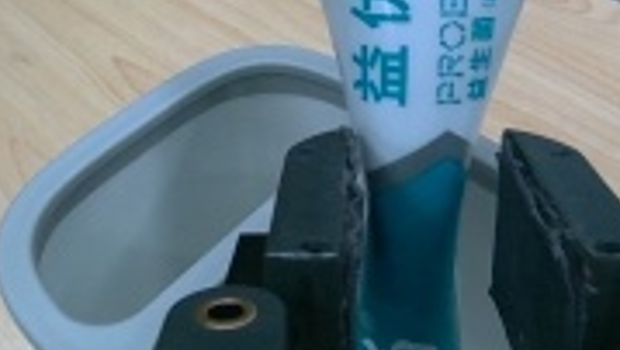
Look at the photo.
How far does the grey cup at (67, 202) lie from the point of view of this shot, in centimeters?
about 13.3 cm

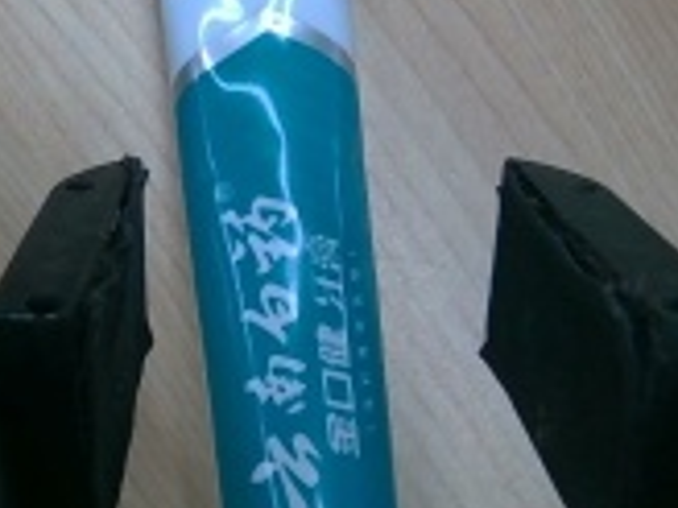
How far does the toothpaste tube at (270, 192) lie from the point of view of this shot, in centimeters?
about 15.4 cm

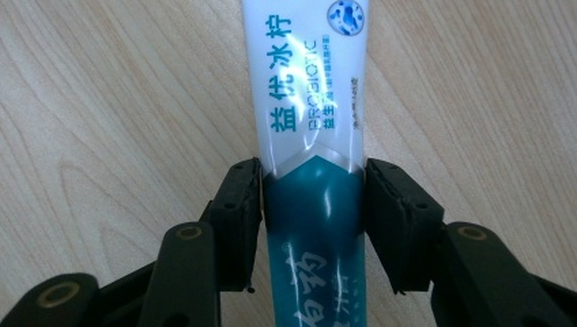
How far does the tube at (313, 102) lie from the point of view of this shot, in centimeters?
about 9.3 cm

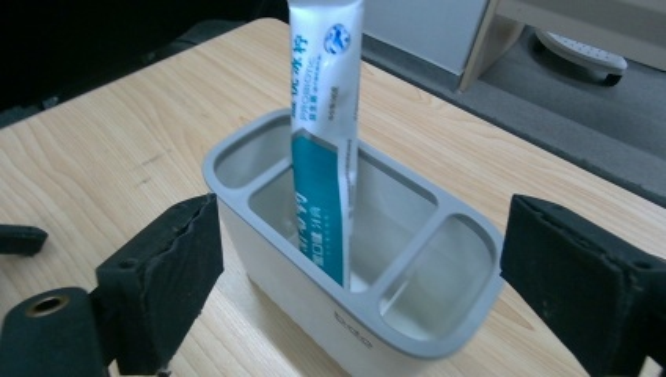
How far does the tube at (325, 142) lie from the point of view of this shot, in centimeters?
about 16.5 cm

